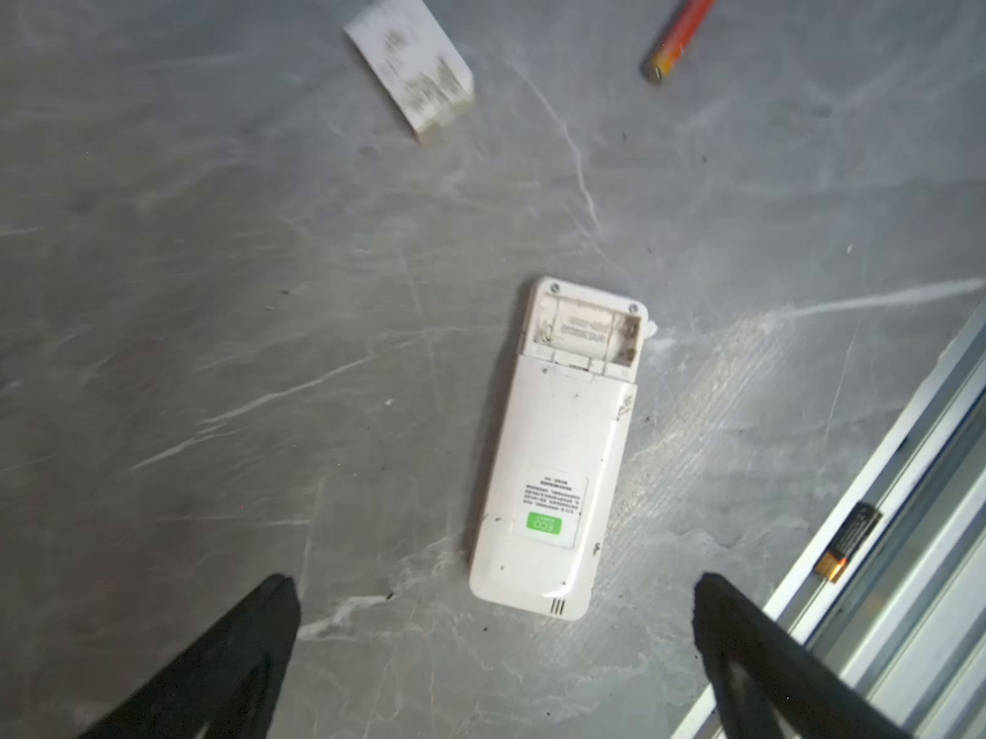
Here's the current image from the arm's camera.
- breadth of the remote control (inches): 2.2
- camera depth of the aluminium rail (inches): 8.0
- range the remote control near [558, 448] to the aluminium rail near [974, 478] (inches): 8.2
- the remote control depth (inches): 7.3
